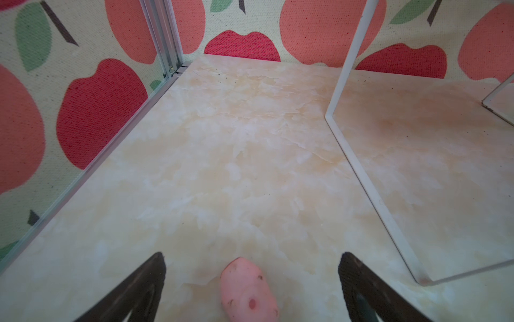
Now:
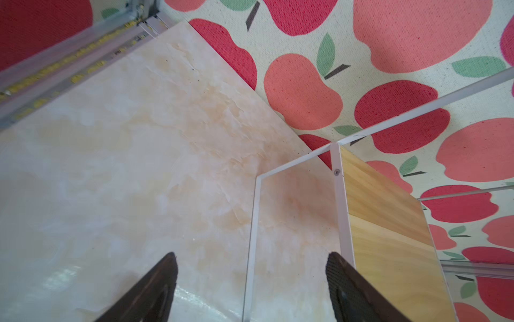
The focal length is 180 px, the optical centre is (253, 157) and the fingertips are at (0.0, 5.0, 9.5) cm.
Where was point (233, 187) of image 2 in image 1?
[302, 134]
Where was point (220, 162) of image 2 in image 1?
[275, 121]
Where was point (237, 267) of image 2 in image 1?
[357, 209]
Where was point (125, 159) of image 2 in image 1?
[188, 148]
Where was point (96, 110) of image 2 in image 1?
[157, 127]
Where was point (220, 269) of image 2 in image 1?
[333, 216]
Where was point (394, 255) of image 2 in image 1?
out of view
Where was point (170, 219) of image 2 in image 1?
[246, 180]
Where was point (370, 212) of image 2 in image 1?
out of view
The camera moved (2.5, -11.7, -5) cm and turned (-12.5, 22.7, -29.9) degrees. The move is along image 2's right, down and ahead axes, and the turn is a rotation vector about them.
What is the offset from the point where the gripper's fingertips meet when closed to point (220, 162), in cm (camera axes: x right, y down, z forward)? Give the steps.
In image 1: (275, 121)
Lens distortion: small
Without the rotation = (275, 121) rotated by (12.5, -22.7, 29.9) degrees = (232, 77)
Shift in y = 77 − 162 = -85 px
Pixels from centre = 77 − 157 = -80 px
Depth = (focal length × move down − pixels from centre × move ahead) / shift = (180 × (-11.7) − (-80) × (-5)) / (-85) = (-2106 − 400) / (-85) = -2506 / (-85) = 29.5 cm
Right of the camera = (x − centre x) × depth / focal length = (220 − 253) × 29.5 / 180 = -5.4 cm
Down from the camera = (y − centre y) × depth / focal length = (162 − 157) × 29.5 / 180 = 0.8 cm
Offset = (right, down, depth) − fingertips = (-5.4, 0.8, 29.5) − (0.0, 5.0, 9.5) = (-5.4, -4.2, 20.0) cm
Between the fingers? no
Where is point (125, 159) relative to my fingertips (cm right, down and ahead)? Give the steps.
In image 1: (188, 148)
Lens distortion: small
Without the rotation = (188, 148) rotated by (12.5, -22.7, 29.9) degrees = (115, 36)
Shift in y = 36 − 159 = -123 px
Pixels from centre = 36 − 157 = -121 px
Depth = (focal length × move down − pixels from centre × move ahead) / shift = (180 × (-11.7) − (-121) × (-5)) / (-123) = (-2106 − 605) / (-123) = -2711 / (-123) = 22.0 cm
Right of the camera = (x − centre x) × depth / focal length = (125 − 253) × 22.0 / 180 = -15.6 cm
Down from the camera = (y − centre y) × depth / focal length = (159 − 157) × 22.0 / 180 = 0.2 cm
Offset = (right, down, depth) − fingertips = (-15.6, 0.2, 22.0) − (0.0, 5.0, 9.5) = (-15.6, -4.8, 12.5) cm
Between the fingers? no
